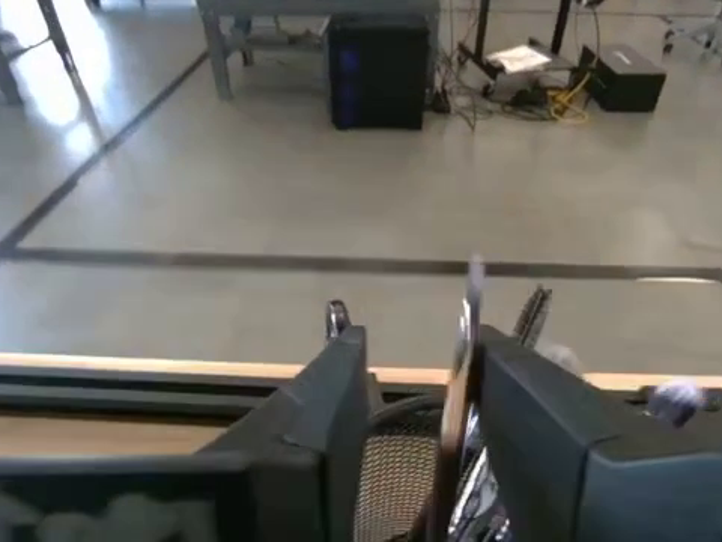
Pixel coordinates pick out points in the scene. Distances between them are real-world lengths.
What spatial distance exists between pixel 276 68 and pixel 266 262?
1.896m

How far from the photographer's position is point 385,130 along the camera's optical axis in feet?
7.868

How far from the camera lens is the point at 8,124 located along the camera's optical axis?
2550mm

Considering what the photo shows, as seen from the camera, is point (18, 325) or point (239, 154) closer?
point (18, 325)

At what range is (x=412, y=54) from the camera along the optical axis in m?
2.213

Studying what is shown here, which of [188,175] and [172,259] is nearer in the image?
[172,259]

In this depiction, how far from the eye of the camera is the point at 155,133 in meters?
2.424

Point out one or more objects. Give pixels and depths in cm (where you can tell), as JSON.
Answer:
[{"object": "cup", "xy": [400, 470], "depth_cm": 20.7}, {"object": "upright brush handle", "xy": [468, 375]}]

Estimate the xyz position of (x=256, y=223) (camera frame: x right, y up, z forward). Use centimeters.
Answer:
(-38.5, 17.6, 183.1)

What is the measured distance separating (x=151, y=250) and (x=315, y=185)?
0.676 m

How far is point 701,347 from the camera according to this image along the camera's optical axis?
1.352 metres

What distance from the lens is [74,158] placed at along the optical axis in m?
2.253

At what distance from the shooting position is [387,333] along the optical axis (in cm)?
141.0

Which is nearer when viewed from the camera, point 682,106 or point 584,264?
point 584,264

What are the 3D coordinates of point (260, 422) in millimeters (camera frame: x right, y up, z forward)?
(-13, -20, 64)

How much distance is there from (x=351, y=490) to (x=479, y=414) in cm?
3.2

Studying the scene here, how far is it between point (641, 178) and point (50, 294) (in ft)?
7.473

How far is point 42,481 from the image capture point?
0.035m
